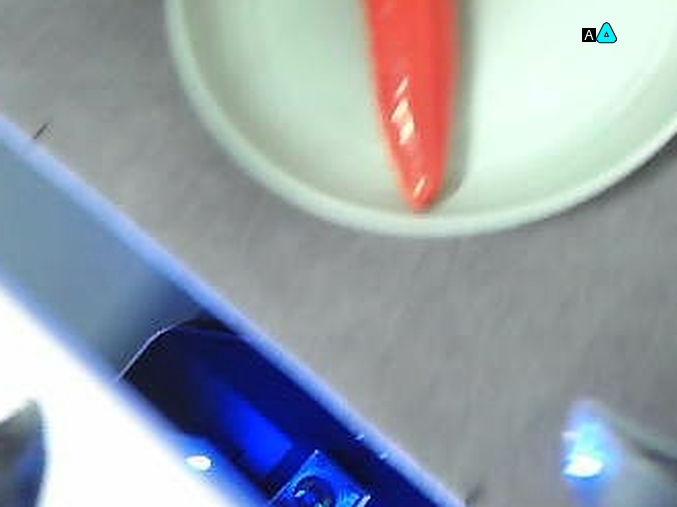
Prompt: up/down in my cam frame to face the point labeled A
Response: up

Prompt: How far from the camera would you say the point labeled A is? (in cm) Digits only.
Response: 32.0

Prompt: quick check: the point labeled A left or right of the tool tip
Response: right

